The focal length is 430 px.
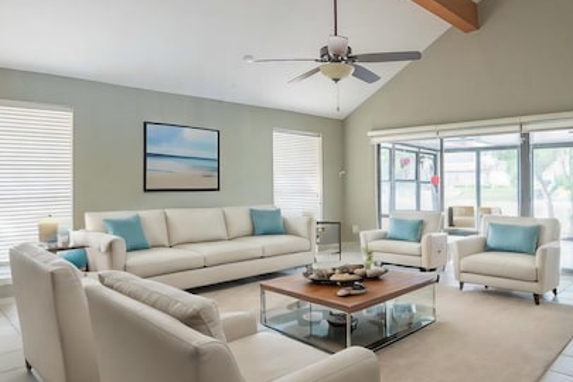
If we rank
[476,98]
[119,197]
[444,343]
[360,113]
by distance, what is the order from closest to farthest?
[444,343]
[119,197]
[476,98]
[360,113]

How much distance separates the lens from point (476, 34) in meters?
6.20

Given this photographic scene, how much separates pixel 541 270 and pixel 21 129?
556 cm

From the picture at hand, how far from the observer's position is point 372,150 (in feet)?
25.1

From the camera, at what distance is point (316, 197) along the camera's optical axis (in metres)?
7.76

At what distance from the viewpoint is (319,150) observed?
7.77m

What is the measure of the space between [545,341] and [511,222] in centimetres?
195

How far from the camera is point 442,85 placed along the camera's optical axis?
6.62m

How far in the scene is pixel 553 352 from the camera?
3.10 metres

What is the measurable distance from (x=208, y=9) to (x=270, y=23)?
0.82 meters

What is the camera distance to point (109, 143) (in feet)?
17.0

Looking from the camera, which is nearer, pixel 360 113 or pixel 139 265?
pixel 139 265

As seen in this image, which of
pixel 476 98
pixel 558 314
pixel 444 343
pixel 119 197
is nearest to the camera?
pixel 444 343

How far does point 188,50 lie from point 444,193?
4.63m

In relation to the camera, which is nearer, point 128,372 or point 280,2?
point 128,372

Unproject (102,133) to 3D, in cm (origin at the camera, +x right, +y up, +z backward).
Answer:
(-223, 70, -514)

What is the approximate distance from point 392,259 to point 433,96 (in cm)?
274

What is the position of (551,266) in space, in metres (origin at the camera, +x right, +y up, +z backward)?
(2.64, -0.75, -4.30)

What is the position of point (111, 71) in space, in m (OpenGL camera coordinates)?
(-2.06, 1.41, -4.96)

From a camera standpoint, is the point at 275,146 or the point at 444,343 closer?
the point at 444,343

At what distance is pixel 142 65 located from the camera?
5.00 metres

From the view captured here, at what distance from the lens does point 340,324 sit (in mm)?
3474

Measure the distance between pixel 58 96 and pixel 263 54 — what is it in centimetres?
249
